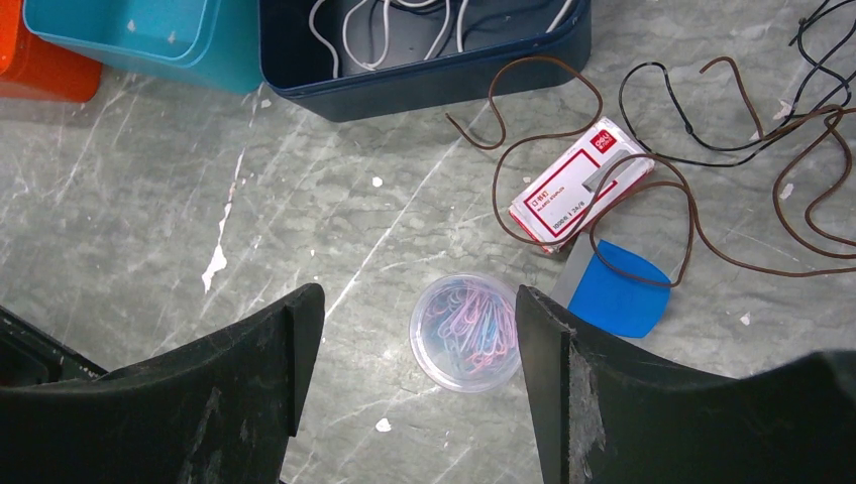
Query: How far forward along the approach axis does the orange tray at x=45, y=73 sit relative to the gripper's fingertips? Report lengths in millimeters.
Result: 246 mm.
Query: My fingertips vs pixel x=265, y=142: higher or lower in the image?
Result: Lower.
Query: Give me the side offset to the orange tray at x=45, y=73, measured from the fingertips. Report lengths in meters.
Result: Left by 0.311 m.
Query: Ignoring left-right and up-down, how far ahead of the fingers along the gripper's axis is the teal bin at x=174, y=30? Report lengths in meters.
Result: 0.276 m.
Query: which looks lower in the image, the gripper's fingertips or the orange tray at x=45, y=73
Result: The gripper's fingertips.
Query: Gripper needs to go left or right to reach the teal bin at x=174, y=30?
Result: Left.
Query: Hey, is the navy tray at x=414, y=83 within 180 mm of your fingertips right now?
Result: Yep.
